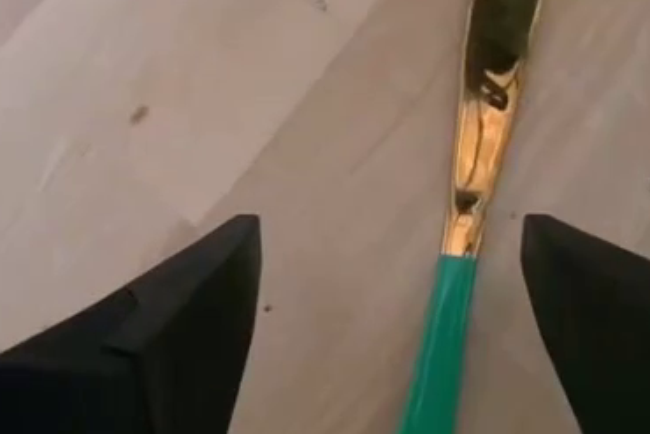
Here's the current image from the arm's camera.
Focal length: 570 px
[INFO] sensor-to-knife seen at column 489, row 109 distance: 5.9 in
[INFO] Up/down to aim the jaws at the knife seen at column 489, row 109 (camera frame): up
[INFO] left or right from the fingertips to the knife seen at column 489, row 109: right
